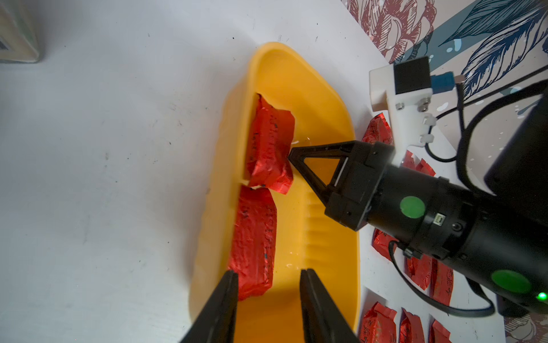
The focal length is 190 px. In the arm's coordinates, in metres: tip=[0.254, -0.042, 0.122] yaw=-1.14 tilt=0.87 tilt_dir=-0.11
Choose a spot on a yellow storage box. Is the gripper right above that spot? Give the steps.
Yellow storage box: at (314, 98)
Spot straight below the gripper: (211, 248)
Offset right in the image ≈ 0.094 m
Offset up in the image ≈ 0.155 m
Image right, in the arm's axes = (cos(yaw), sin(yaw)) = (cos(-1.14), sin(-1.14)) = (0.418, -0.909)
Image up, in the arm's axes = (-sin(yaw), cos(yaw)) = (0.909, 0.418)
Move = offset right · image right + offset up · image up = 0.094 · (0.418, -0.909) + 0.155 · (0.909, 0.418) = (0.180, -0.021) m
Target = tip + move = (0.254, -0.042) + (0.180, -0.021) = (0.434, -0.063) m
Length of the move = √(0.180² + (-0.021)²) = 0.181 m
Lined up (within 0.02 m)? 0.181 ≥ 0.02, so no
